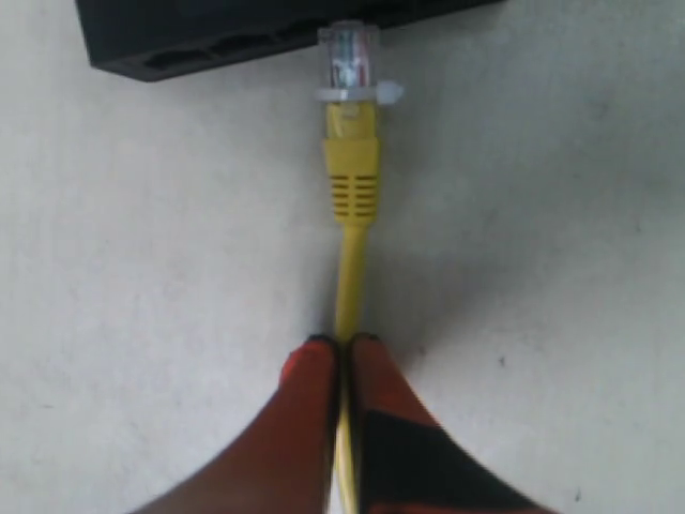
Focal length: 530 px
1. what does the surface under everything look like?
a pale grey, slightly speckled surface
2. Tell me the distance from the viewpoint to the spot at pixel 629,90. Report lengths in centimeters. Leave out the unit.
11
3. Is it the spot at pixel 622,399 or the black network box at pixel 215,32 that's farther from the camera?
spot at pixel 622,399
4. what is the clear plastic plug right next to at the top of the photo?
the black box
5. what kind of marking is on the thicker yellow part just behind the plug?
a set of short horizontal slots
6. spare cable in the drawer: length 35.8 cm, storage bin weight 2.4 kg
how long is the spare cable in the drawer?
the spare cable in the drawer is 35.8 cm long.
